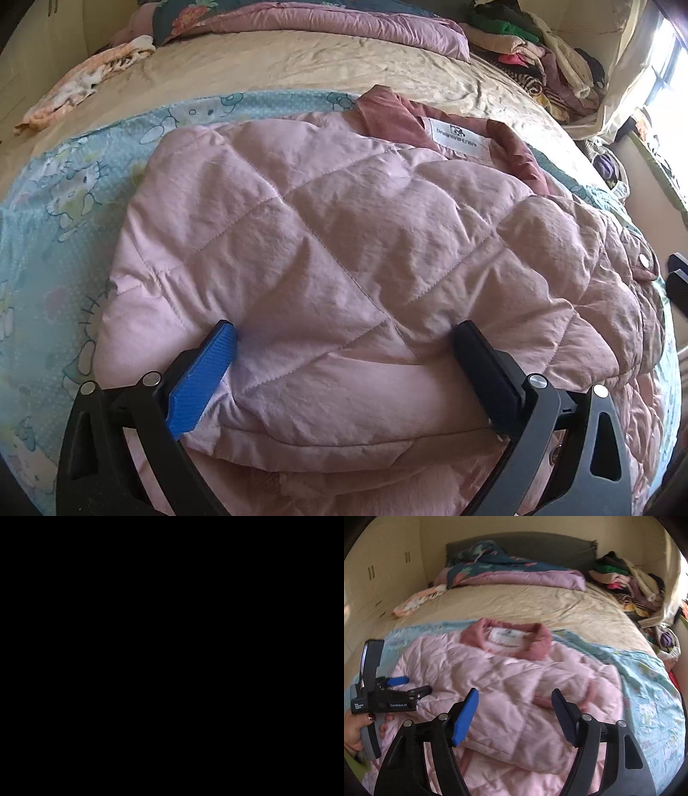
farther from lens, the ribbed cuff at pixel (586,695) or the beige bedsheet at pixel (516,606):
The beige bedsheet
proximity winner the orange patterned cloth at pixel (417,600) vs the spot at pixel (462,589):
The orange patterned cloth at pixel (417,600)
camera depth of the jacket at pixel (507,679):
191 mm
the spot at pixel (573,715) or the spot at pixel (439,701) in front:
The spot at pixel (573,715)
